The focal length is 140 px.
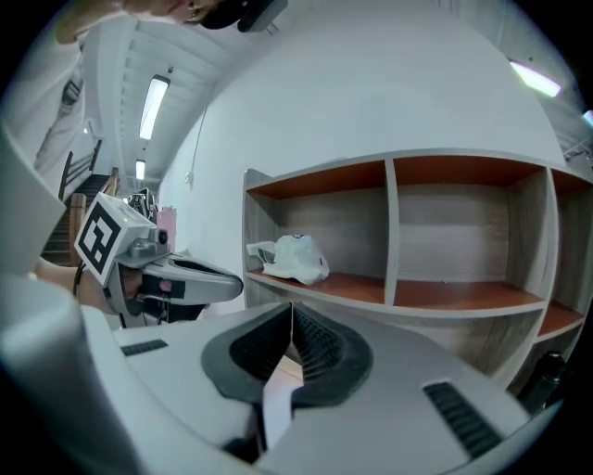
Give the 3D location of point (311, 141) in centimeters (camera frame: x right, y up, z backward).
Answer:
(5.0, 28.7, -38.0)

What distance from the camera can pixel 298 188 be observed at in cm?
32.3

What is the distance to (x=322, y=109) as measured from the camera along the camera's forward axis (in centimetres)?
35.4

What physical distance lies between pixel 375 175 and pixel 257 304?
413 mm

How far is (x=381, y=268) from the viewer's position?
278 mm

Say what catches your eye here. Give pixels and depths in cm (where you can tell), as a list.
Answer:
- paper (275, 404)
- crumpled white plastic bag (292, 259): 25.3 cm

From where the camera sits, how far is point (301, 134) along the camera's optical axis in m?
0.400

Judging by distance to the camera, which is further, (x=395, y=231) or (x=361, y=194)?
(x=361, y=194)

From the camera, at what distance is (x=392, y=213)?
0.166m

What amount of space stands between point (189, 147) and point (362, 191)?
1.788 m

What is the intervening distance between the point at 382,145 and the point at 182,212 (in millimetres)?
1578

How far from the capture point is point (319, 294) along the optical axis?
0.222m

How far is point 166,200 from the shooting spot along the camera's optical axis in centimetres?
185.9

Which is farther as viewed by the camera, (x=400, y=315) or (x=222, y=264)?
(x=222, y=264)

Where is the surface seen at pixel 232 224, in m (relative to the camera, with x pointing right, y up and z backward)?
(-0.292, 0.053, -0.613)

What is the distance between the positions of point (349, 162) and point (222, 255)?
69.1 centimetres

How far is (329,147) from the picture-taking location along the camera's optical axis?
0.350 meters

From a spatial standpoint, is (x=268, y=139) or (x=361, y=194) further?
(x=268, y=139)
